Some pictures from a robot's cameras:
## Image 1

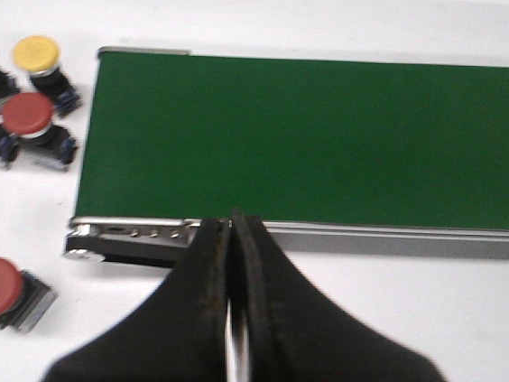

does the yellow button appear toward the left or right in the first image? Left
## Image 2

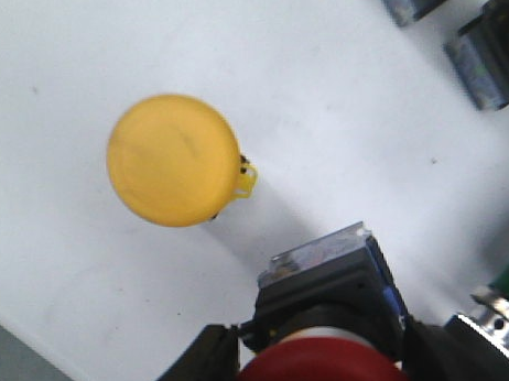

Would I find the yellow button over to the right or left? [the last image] Left
